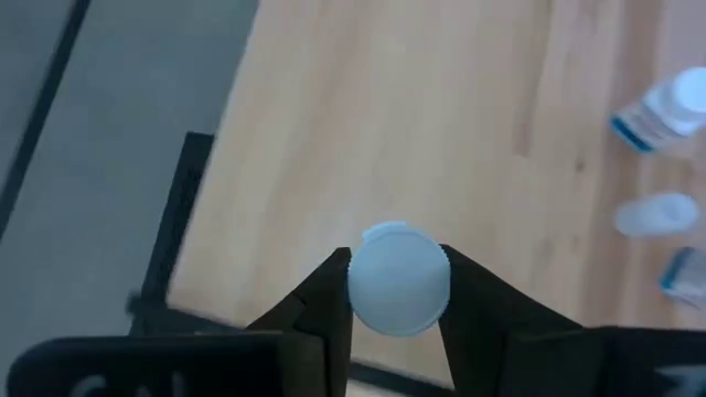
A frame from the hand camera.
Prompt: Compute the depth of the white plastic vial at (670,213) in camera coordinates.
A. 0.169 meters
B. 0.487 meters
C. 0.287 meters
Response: C

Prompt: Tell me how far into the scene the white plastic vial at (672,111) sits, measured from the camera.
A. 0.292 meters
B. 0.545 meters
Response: A

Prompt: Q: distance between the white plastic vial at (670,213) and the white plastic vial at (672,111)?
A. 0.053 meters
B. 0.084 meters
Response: B

